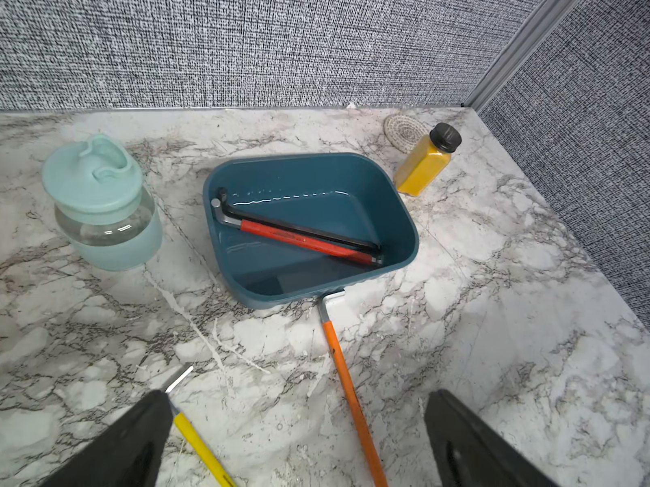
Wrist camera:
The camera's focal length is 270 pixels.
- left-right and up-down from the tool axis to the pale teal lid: left by 15.4 centimeters, up by 4.1 centimeters
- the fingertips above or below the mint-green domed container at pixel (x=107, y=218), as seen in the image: below
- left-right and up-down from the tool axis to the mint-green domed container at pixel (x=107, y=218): left by 14.9 centimeters, up by 0.9 centimeters
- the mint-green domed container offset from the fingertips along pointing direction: 14.3 centimeters
